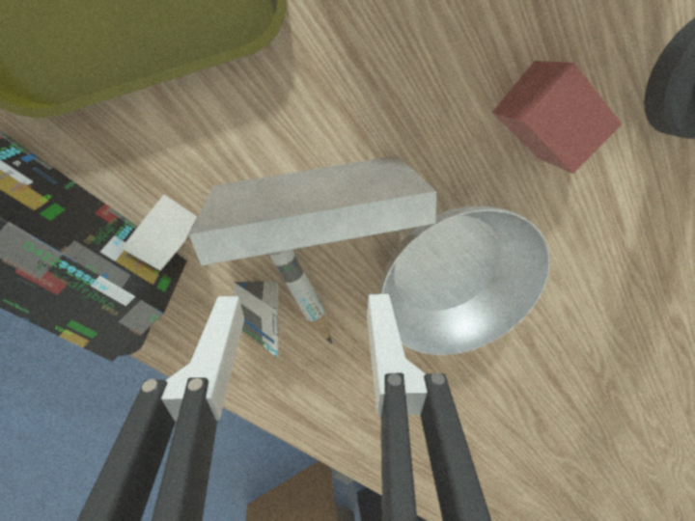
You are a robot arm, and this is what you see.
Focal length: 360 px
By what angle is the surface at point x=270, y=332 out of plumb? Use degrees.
41

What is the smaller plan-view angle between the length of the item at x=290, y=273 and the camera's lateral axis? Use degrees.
70

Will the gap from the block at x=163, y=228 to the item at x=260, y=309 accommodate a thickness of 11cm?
no

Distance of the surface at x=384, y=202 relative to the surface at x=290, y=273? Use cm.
12

